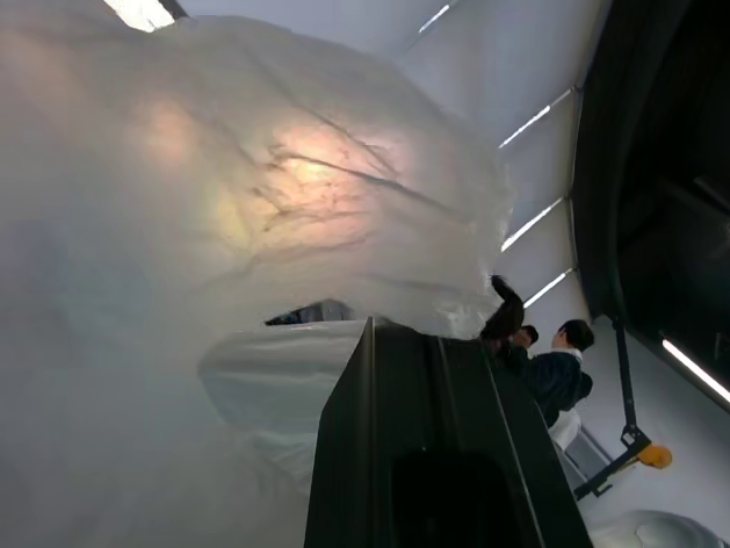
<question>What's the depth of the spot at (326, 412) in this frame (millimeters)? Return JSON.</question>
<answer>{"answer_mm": 76}</answer>
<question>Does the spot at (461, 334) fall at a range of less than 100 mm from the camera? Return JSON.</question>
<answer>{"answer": true}</answer>
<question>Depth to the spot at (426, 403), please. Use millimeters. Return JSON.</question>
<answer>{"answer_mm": 66}</answer>
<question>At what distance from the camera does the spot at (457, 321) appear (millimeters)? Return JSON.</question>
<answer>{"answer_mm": 77}</answer>
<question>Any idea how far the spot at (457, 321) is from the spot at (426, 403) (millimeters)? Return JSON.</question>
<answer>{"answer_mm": 17}</answer>
